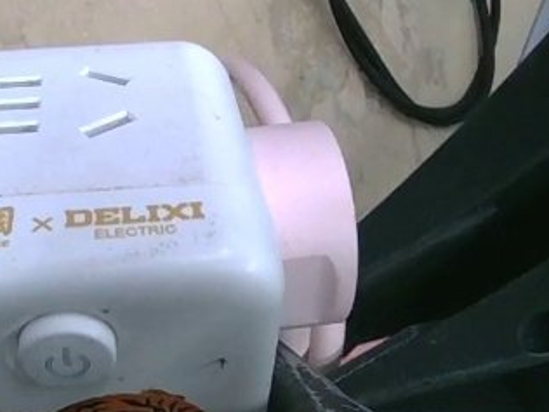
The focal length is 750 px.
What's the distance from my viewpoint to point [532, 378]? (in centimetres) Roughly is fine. approximately 18 cm
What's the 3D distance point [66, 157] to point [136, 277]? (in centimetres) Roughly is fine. approximately 2 cm
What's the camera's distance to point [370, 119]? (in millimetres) approximately 450 mm
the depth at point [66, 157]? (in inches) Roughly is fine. approximately 4 in
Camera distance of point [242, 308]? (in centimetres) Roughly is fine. approximately 9 cm
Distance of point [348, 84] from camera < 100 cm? yes
